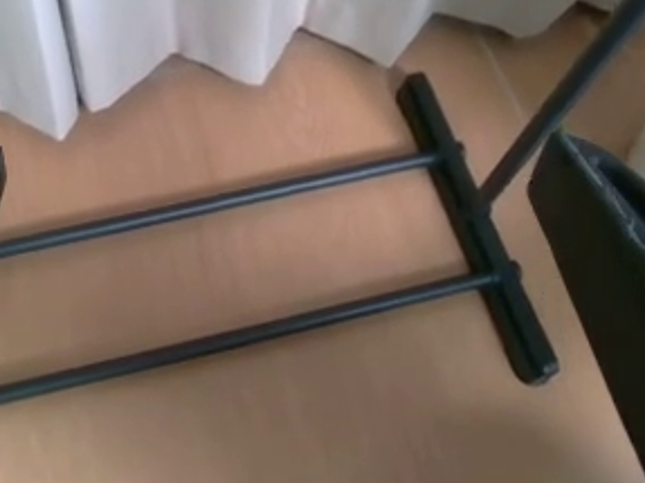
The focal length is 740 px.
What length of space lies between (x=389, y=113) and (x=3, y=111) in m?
0.498

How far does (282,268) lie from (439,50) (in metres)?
0.403

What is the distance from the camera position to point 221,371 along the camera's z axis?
79.6 centimetres

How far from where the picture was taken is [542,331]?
85.0cm

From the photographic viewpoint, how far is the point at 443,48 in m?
1.040

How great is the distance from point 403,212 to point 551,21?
364 mm

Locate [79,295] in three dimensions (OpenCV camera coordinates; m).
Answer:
(-0.274, 0.060, 0.803)

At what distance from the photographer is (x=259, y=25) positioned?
0.809m

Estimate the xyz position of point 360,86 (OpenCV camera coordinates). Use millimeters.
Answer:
(48, -209, 987)

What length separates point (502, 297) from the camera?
33.99 inches

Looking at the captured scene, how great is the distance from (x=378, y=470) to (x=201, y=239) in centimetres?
31.8

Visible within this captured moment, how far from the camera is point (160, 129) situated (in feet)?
2.995

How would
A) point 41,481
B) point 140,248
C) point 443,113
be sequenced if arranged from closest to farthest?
point 41,481
point 140,248
point 443,113

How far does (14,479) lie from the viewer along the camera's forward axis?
0.712 meters

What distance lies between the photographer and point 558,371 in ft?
2.832

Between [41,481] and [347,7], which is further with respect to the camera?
[347,7]

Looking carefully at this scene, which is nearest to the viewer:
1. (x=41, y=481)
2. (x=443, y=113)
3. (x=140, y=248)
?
(x=41, y=481)

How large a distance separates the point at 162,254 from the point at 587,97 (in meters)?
0.608

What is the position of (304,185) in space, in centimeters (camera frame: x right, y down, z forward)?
(-2.5, -7.0, 89.5)

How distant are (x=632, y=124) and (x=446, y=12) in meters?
0.285

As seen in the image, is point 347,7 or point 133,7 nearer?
point 133,7

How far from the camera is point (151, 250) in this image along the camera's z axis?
2.763 ft
